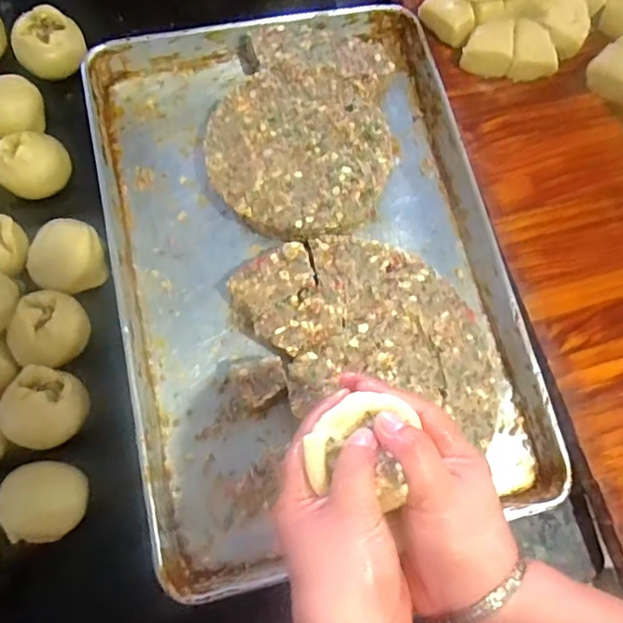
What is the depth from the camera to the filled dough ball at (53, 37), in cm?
67.2
